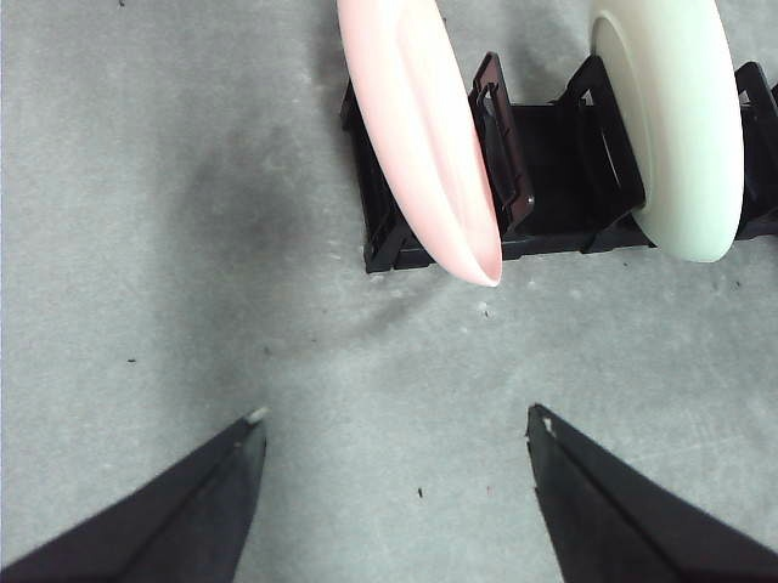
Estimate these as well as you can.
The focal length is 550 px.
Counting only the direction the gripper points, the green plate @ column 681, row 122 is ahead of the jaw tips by 17 cm.
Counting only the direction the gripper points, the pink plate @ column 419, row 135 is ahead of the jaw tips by 12 cm.
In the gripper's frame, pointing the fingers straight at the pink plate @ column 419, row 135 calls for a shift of 1 cm to the right and 5 cm up.
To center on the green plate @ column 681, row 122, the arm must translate right.
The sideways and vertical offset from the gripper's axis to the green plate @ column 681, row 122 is 13 cm to the right and 5 cm up.
